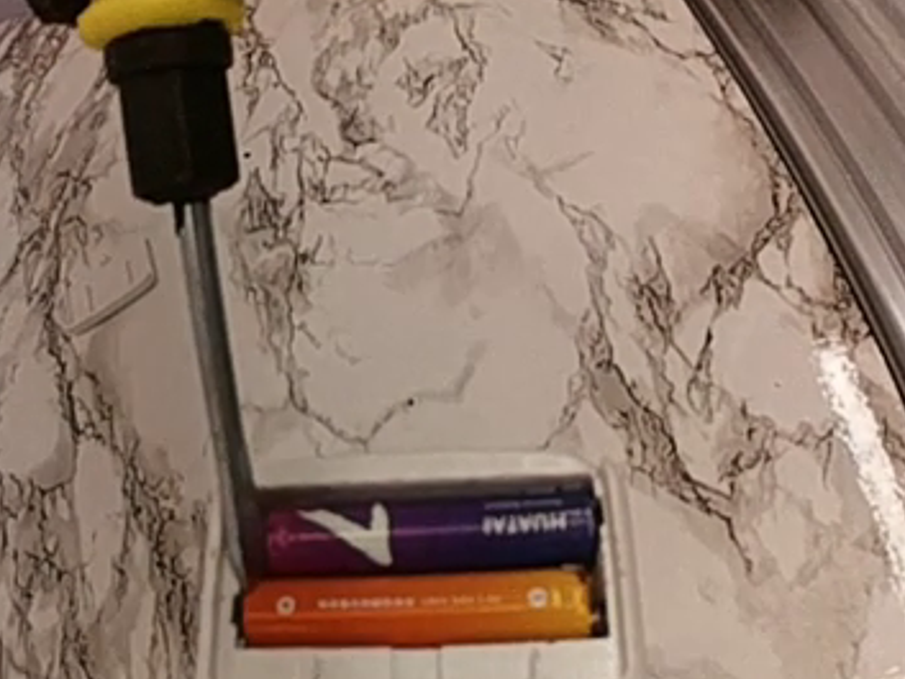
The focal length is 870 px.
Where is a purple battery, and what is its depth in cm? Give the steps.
Position in the image: (514, 531)
Opposite edges: (268, 542), (596, 530)
Size in pixels = √((596 - 268)² + (542 - 530)²) = 328 px
Physical size ≈ 4.1 cm
Depth = focal length · physical size / size in pixels = 870 · 4.1 / 328 = 10.9 cm
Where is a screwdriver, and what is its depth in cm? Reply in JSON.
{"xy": [162, 19], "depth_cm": 7.9}
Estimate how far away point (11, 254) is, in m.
0.43
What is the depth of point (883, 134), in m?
0.28
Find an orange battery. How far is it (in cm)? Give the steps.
Position in the image: (537, 605)
Opposite edges: (242, 617), (590, 604)
Size in pixels = √((590 - 242)² + (617 - 604)²) = 348 px
Physical size ≈ 4.2 cm
Depth = focal length · physical size / size in pixels = 870 · 4.2 / 348 = 10.5 cm
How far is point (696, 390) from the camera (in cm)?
27.1
